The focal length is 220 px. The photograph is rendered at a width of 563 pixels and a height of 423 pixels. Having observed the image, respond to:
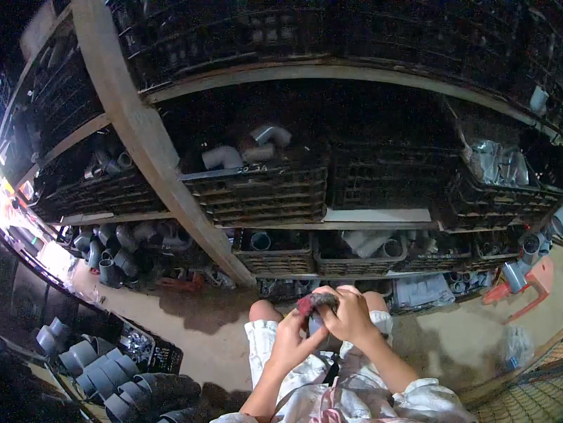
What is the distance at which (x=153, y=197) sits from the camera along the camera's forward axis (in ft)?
1.714

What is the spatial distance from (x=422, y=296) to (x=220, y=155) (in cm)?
96.1

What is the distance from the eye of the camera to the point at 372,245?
64.4 centimetres

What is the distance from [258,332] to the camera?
556 millimetres

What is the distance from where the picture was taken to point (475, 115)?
31.6 centimetres

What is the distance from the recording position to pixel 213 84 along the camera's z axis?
10.53 inches

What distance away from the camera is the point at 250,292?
3.269ft

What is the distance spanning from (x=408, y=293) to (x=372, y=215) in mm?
563

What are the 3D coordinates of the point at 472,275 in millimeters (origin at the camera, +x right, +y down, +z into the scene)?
(939, 325, 724)

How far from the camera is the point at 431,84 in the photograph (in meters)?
0.219

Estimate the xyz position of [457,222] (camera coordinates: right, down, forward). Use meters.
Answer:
(0.459, 0.031, 0.430)

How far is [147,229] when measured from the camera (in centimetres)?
71.4

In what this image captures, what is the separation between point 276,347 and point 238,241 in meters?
0.490

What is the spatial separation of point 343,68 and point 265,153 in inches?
10.09

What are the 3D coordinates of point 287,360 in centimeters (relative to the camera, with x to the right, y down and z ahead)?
(0.3, 22.9, 27.8)

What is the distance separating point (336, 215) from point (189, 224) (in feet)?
1.408

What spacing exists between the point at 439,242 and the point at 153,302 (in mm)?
1591

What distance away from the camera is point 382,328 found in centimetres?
50.2
